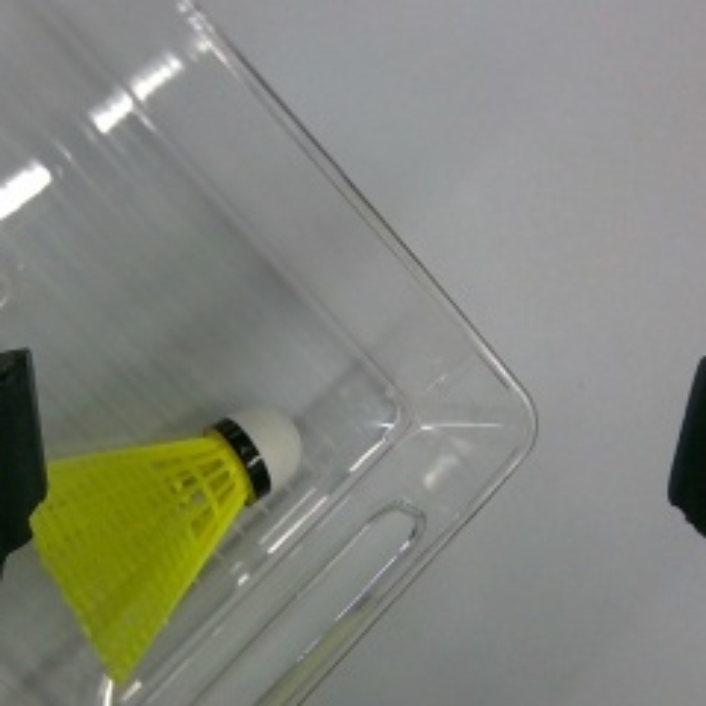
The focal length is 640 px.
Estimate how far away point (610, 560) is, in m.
0.238
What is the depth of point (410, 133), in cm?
22.6
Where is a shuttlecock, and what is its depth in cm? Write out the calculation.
Position in the image: (154, 536)
Edges: (87, 455), (207, 554)
Size in pixels = sqrt((207 - 87)**2 + (554 - 455)**2) = 156 px
Actual size ~ 4.4 cm
Distance from the camera = focal length * actual size / size in pixels = 640 * 4.4 / 156 = 18.1 cm
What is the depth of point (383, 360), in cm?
22.1
